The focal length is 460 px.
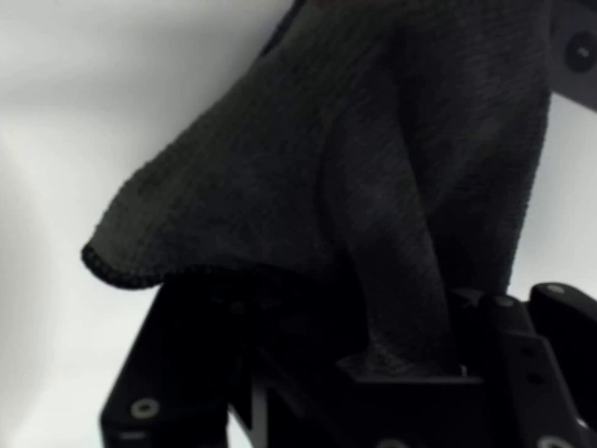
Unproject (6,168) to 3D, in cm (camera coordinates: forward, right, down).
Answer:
(13.8, -9.1, -1.7)

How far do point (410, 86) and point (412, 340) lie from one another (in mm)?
67

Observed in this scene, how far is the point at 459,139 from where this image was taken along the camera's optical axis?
124mm

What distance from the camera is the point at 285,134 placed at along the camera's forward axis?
11.1cm

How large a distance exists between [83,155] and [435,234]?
11.2 cm

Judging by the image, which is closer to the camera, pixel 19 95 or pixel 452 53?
pixel 452 53

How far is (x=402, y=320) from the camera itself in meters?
0.12

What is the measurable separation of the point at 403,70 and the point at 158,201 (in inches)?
2.67

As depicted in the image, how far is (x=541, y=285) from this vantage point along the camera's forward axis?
139mm

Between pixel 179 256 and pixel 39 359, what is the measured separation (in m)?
0.09

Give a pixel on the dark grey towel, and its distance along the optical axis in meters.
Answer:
[259, 187], 0.115 meters

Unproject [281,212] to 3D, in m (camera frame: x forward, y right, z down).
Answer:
(0.121, -0.005, -0.003)

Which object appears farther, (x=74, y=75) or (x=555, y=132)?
(x=555, y=132)

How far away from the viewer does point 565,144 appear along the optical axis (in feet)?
0.56

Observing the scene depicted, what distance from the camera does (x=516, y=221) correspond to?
14.3cm

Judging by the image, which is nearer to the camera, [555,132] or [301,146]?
[301,146]

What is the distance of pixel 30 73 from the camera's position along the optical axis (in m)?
0.13

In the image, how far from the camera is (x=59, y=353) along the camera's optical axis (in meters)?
0.16
